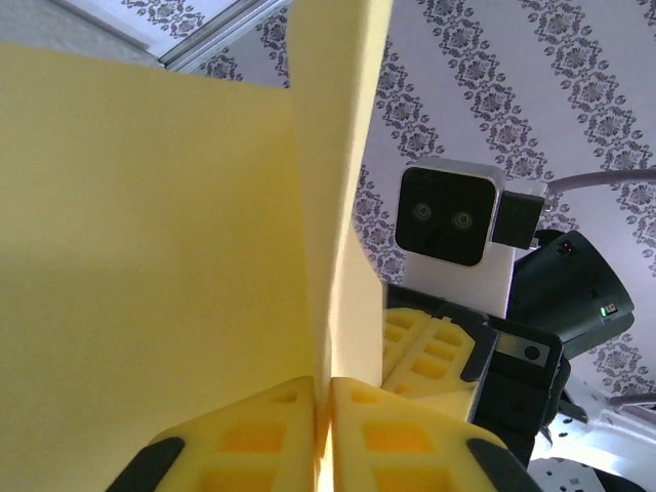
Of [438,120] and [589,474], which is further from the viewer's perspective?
[438,120]

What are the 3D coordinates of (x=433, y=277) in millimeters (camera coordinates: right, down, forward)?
(55, 14, 197)

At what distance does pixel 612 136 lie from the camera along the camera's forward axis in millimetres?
622

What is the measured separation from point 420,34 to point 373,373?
2.293 ft

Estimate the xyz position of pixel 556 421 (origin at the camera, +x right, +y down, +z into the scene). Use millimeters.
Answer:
(164, 120, 278)

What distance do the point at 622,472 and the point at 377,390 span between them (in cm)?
37.8

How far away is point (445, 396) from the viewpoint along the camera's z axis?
12.6 centimetres

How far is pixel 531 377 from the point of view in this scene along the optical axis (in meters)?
0.177

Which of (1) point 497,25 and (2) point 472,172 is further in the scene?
(1) point 497,25

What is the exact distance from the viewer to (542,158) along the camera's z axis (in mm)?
650

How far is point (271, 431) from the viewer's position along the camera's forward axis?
0.071m

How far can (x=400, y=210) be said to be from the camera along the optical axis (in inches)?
7.48

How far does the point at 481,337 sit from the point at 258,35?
75.7 cm

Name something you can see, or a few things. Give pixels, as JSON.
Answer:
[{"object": "paper", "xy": [154, 226]}]

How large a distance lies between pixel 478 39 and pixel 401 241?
0.610m

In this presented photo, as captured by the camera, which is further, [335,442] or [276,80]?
[276,80]

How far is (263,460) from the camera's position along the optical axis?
0.059 meters

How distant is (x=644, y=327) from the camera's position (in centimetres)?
64.2
